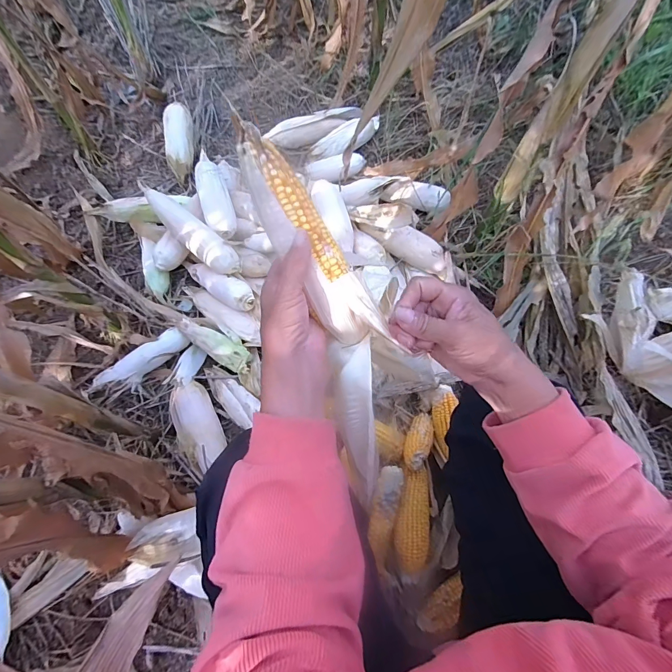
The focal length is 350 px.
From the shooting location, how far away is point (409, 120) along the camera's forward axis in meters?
0.97

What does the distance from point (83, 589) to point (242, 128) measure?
2.411ft

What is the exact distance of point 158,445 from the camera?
0.67 meters

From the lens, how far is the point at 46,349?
74.0 cm

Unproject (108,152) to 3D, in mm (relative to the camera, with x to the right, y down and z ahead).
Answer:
(-623, -503, 958)

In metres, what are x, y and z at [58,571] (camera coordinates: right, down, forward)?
(-0.450, 0.382, 0.567)

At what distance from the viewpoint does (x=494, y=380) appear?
0.31 metres

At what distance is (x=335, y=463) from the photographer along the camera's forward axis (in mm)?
300

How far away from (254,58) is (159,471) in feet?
4.06

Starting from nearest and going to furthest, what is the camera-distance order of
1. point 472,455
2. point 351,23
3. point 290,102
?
1. point 472,455
2. point 351,23
3. point 290,102

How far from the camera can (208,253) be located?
0.72 m

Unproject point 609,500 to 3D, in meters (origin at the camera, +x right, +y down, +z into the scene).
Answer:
(0.215, 0.129, 0.275)

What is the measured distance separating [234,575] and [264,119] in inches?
44.03

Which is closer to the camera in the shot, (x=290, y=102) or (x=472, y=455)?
(x=472, y=455)

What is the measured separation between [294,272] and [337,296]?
49mm

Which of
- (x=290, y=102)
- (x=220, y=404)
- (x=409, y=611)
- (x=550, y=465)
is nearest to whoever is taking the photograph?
(x=550, y=465)

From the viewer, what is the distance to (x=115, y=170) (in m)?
0.94

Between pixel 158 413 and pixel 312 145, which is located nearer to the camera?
pixel 158 413

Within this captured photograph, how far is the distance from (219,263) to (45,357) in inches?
16.39

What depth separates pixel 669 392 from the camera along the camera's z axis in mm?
608

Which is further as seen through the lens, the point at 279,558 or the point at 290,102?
the point at 290,102

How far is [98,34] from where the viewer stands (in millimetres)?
1134

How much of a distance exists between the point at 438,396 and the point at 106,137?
1.11m
